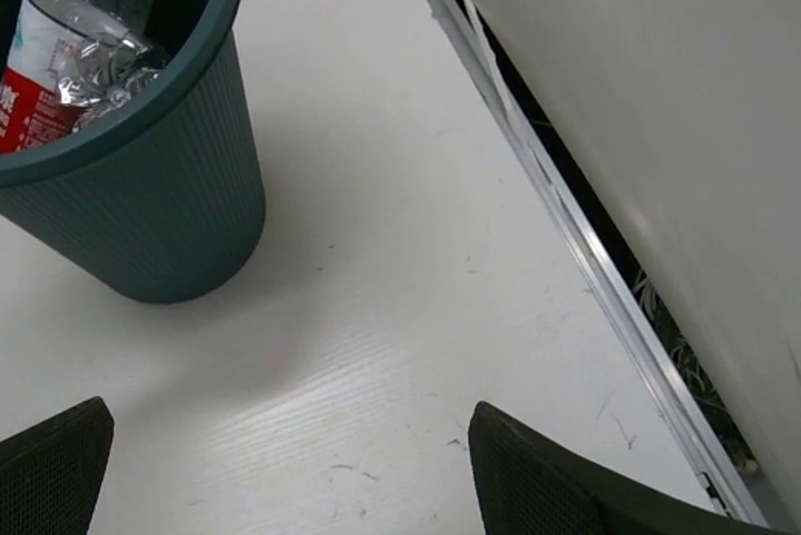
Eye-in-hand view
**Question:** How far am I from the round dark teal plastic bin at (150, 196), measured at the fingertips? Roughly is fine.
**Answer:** Around 22 cm, I'd say.

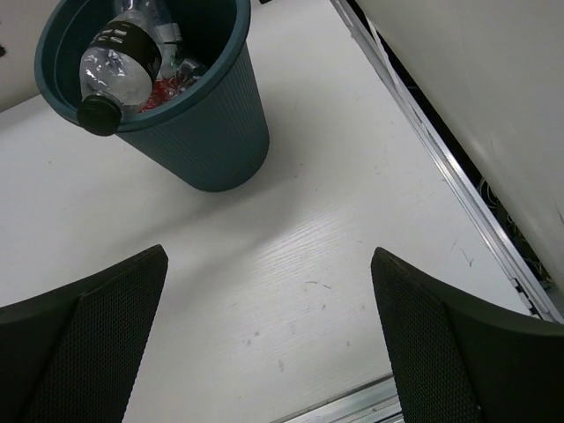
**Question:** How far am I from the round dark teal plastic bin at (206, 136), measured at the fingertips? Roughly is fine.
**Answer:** Around 25 cm, I'd say.

